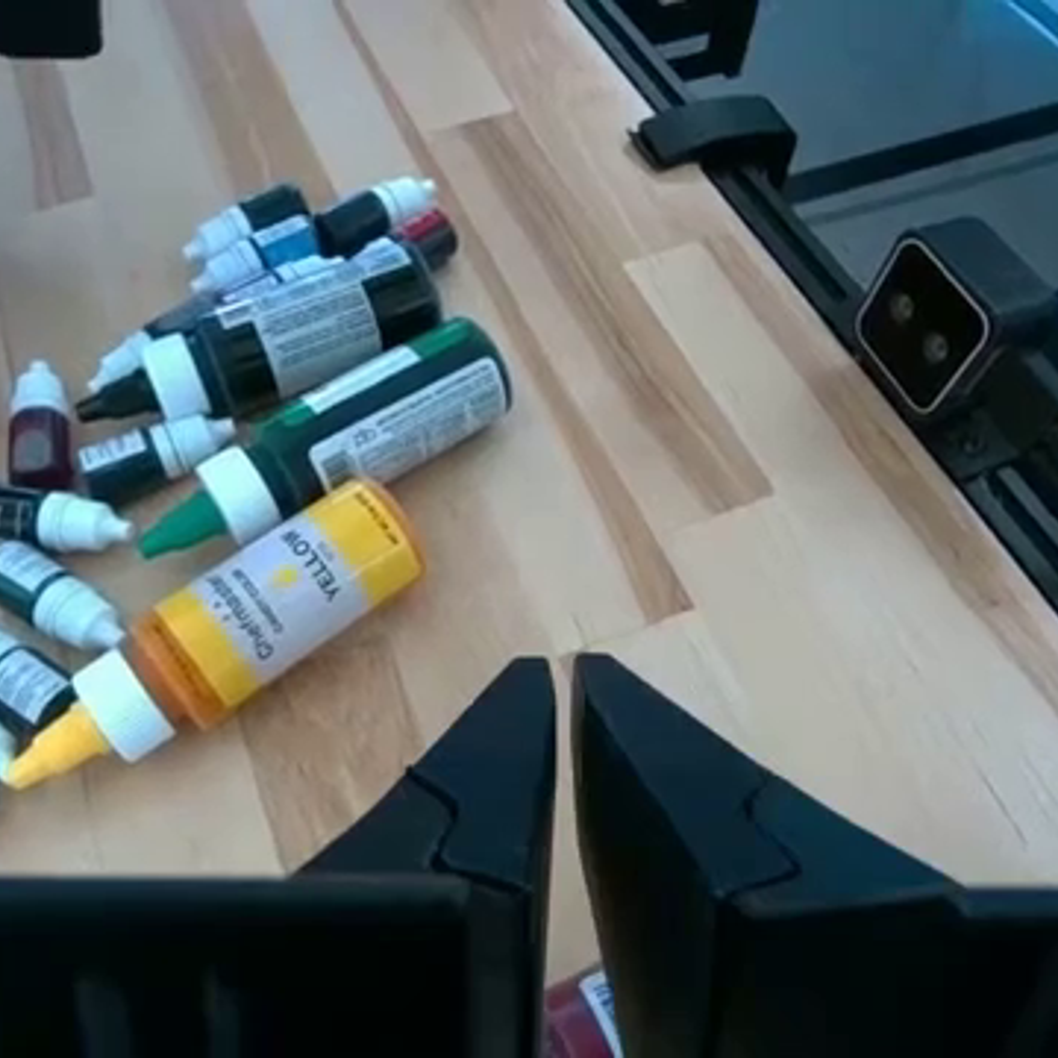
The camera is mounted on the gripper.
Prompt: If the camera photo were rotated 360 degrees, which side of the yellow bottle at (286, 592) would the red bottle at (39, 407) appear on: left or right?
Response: Left

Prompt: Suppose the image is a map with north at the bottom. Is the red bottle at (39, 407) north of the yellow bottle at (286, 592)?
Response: No

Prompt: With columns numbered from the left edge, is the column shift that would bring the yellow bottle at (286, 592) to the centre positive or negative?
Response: Positive

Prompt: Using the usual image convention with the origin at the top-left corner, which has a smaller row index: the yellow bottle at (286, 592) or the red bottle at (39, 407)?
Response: The red bottle

